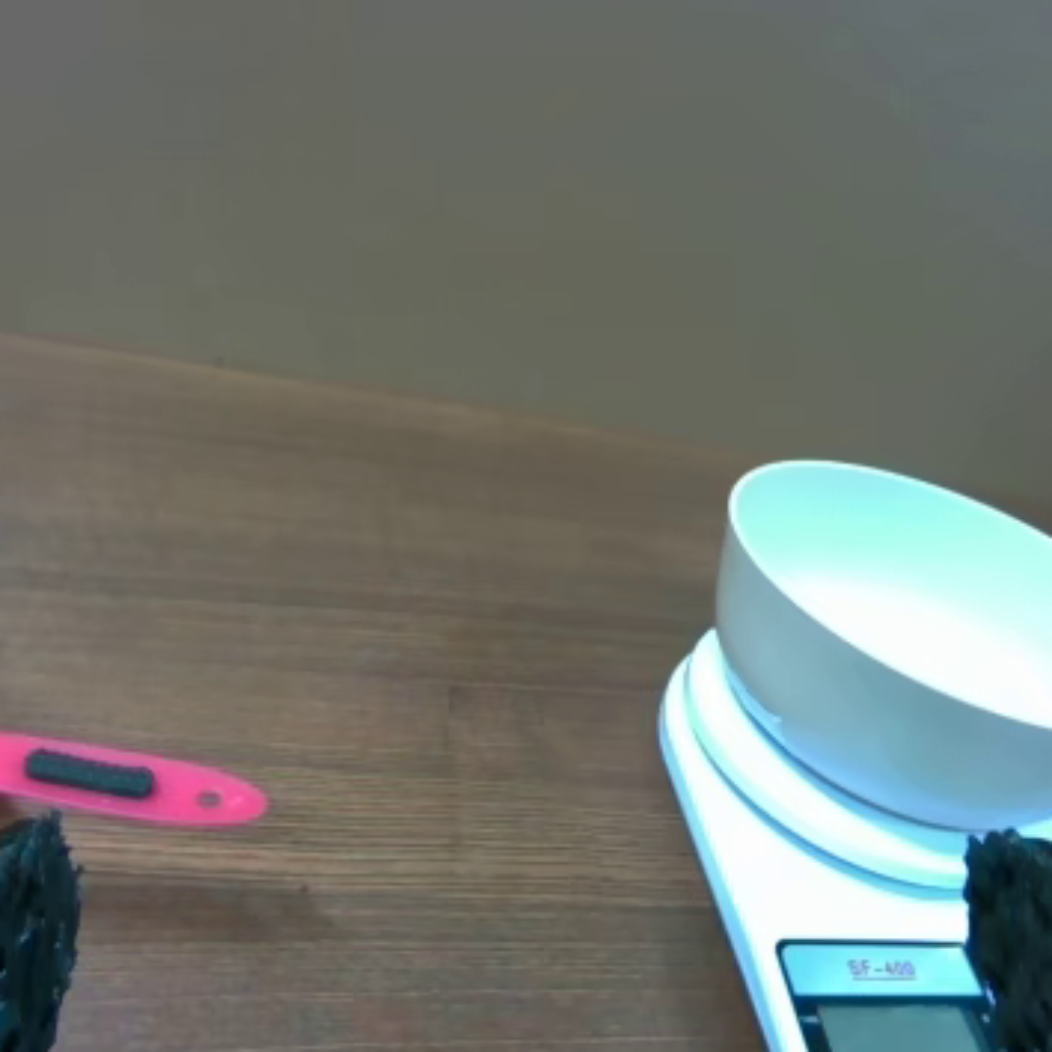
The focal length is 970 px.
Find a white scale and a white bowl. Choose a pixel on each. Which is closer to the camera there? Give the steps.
White scale: pixel (836, 878), depth ≈ 31.3 cm
White bowl: pixel (1008, 726), depth ≈ 27.2 cm
Depths: 27.2 < 31.3
Closer: white bowl
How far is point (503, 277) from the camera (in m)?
0.59
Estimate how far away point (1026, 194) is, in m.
0.61
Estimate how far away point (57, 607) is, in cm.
36.9
